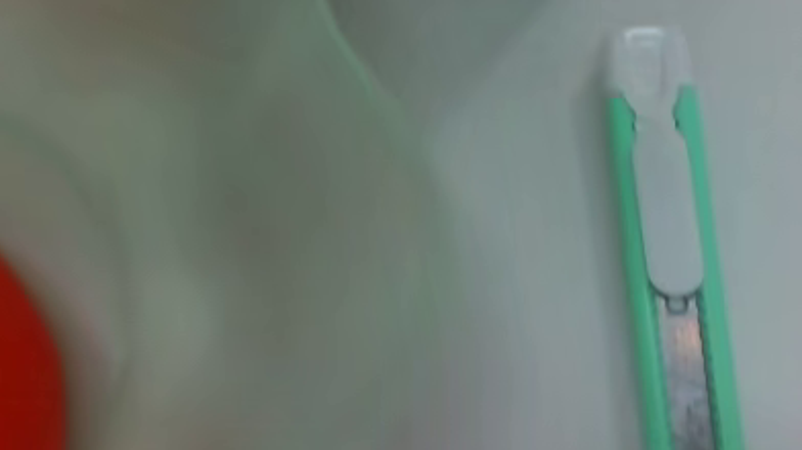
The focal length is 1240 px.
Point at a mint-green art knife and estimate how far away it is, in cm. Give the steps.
Position in the image: (667, 217)
Edges: (632, 304), (721, 292)
Size in the image = √((721 − 632)² + (304 − 292)²) = 90 px
Actual size ≈ 1.5 cm
Depth = focal length × actual size / size in the image = 1240 × 1.5 / 90 = 20.7 cm
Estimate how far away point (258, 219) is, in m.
0.22
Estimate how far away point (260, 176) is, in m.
0.21
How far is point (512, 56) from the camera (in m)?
0.23
